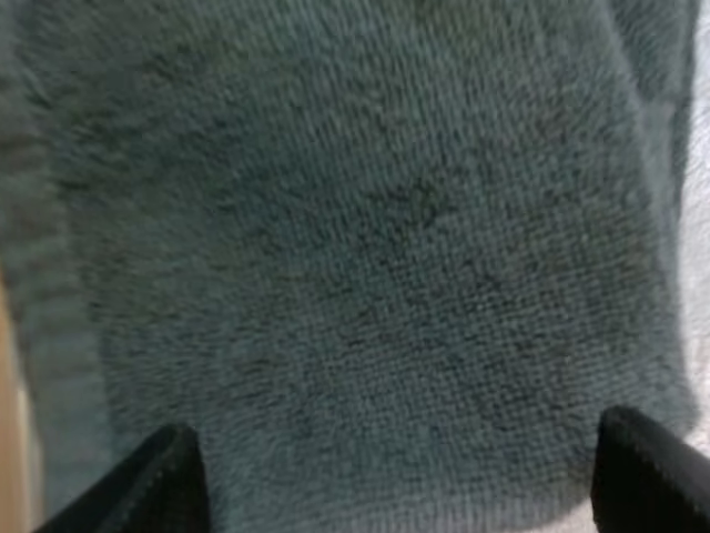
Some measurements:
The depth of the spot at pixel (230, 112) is 141 millimetres.
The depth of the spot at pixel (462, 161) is 142 millimetres.
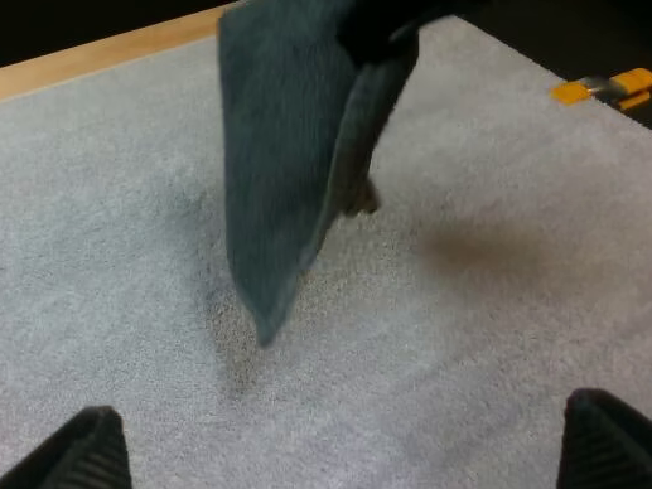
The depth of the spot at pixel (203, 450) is 454 millimetres.
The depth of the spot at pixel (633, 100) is 822 millimetres.
